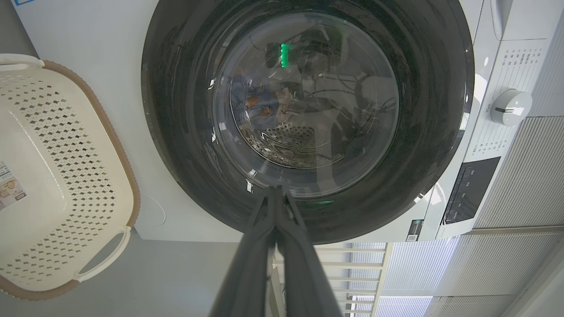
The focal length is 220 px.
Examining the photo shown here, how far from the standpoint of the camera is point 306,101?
0.346m

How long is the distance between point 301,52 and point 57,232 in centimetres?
49.1

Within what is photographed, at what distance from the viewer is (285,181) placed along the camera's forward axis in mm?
400

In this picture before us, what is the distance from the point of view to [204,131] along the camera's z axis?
326mm

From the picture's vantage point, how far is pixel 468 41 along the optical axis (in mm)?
228

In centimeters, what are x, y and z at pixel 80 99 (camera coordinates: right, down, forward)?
(-29.6, -8.0, 30.3)

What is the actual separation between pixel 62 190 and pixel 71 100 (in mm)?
177

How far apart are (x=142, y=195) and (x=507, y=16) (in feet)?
2.111

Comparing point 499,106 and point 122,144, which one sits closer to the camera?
point 499,106

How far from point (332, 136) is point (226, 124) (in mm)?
180

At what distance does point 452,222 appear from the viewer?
38.5cm

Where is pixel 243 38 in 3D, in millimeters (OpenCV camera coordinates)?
(-51, -156, 287)

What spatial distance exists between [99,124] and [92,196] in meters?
0.143

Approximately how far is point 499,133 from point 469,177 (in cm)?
7.9

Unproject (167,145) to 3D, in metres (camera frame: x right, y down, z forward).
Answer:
(-0.173, -0.011, 0.324)

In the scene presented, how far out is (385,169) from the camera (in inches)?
12.89

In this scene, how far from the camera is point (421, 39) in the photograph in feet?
0.799

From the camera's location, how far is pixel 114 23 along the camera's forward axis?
0.924ft

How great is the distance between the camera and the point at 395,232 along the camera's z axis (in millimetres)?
409
